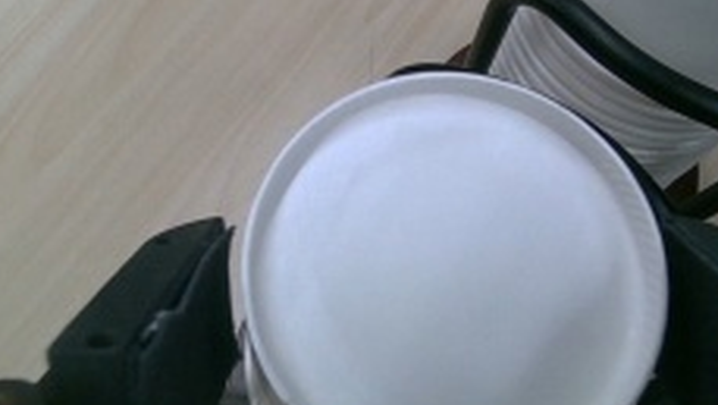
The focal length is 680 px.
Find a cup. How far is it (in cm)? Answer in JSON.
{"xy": [456, 265], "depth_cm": 8.1}
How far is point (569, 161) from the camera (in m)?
0.085
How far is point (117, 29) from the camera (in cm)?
26.8
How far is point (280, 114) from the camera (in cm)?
26.1
